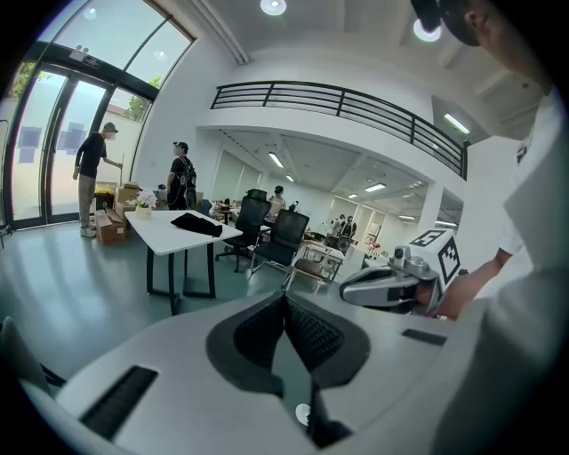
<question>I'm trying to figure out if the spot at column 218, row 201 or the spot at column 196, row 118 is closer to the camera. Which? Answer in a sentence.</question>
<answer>Of the spot at column 218, row 201 and the spot at column 196, row 118, the one in front from the camera's view is the spot at column 196, row 118.</answer>
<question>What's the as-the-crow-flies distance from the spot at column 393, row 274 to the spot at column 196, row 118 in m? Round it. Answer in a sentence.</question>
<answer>The actual distance between the spot at column 393, row 274 and the spot at column 196, row 118 is close to 4.2 m.</answer>
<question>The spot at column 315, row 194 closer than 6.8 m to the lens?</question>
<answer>Yes.</answer>
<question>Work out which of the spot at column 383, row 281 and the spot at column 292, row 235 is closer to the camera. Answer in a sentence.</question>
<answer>Of the spot at column 383, row 281 and the spot at column 292, row 235, the camera is closer to the spot at column 383, row 281.</answer>
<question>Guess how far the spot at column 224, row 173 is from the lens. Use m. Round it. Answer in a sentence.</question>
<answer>Looking through the camera, the spot at column 224, row 173 is about 4.3 m away.</answer>
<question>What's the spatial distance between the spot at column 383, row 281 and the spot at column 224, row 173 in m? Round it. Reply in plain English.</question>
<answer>Straight-line distance, the spot at column 383, row 281 to the spot at column 224, row 173: 5.0 m.</answer>
